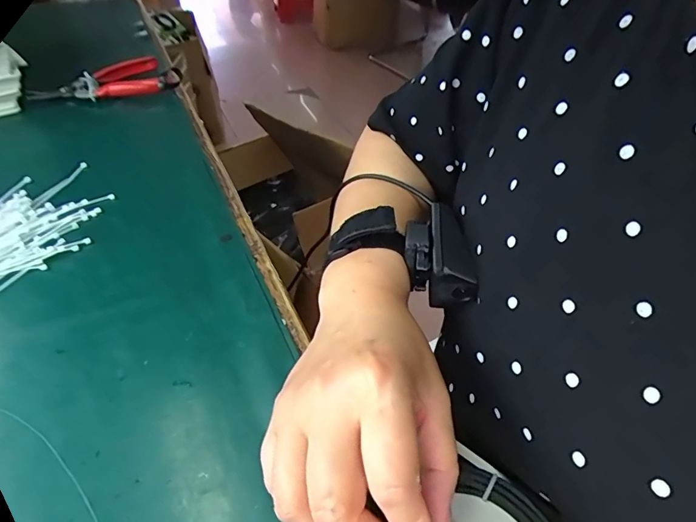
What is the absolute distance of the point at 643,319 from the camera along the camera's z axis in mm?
166

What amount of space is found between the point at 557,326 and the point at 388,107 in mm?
229

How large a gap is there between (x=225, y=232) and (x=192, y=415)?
0.540ft

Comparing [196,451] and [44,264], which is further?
[44,264]

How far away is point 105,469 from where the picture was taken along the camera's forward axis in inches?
9.77

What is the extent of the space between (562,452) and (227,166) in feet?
4.364

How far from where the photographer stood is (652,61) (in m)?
0.174

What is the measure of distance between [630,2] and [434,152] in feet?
0.505

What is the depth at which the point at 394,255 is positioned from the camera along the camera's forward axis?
0.269 meters

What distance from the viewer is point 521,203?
0.221 meters

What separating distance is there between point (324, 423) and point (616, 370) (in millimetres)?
116

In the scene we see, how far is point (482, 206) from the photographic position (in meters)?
0.257

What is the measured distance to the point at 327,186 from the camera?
140.0 centimetres

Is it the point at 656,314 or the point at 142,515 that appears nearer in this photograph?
the point at 656,314

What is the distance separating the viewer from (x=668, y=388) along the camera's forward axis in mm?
155

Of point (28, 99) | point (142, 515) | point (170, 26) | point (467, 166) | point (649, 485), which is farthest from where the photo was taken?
point (170, 26)

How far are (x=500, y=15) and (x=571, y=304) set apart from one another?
174mm

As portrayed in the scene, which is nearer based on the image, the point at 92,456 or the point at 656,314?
the point at 656,314

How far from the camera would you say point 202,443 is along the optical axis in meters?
0.259

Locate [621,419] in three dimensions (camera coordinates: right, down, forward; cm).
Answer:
(10.3, 5.9, 16.6)

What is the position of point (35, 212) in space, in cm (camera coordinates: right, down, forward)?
(-27.0, -4.2, 38.4)

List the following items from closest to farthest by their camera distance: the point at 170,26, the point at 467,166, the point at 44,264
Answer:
the point at 467,166
the point at 44,264
the point at 170,26

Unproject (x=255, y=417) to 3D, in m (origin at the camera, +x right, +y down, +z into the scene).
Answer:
(-0.056, 0.094, 0.268)
